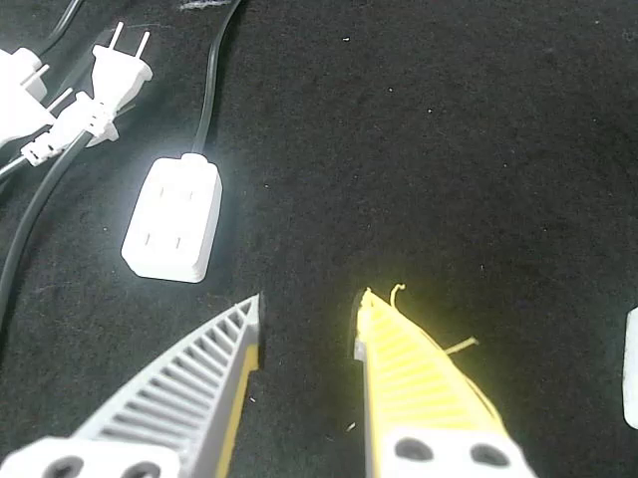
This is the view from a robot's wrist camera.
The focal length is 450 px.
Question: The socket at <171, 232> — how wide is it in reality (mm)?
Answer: 33 mm.

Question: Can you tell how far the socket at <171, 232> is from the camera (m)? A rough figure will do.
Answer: 0.17 m.

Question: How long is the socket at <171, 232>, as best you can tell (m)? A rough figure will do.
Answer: 0.06 m.

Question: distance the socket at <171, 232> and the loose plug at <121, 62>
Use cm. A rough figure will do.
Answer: 8 cm.

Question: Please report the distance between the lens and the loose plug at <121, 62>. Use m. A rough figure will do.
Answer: 0.20 m.

